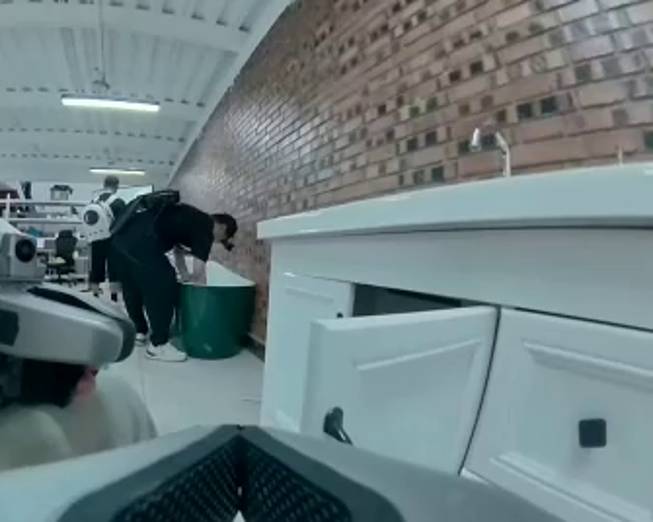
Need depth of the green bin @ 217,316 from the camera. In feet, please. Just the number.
5.9
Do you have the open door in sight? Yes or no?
yes
